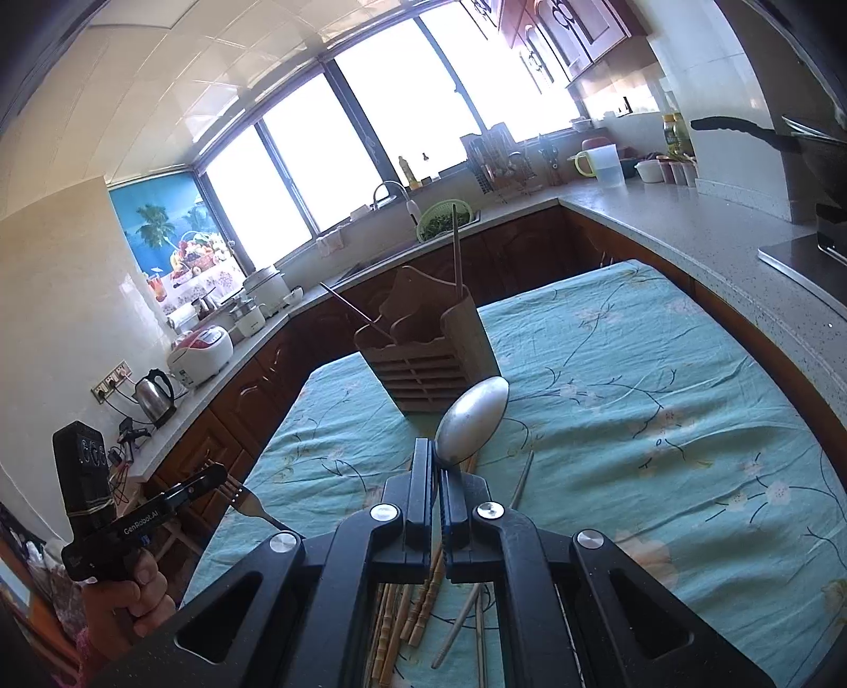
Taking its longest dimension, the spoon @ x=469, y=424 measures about four centimetres.
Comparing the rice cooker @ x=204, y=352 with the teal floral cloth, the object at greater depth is the rice cooker.
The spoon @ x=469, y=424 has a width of two centimetres.
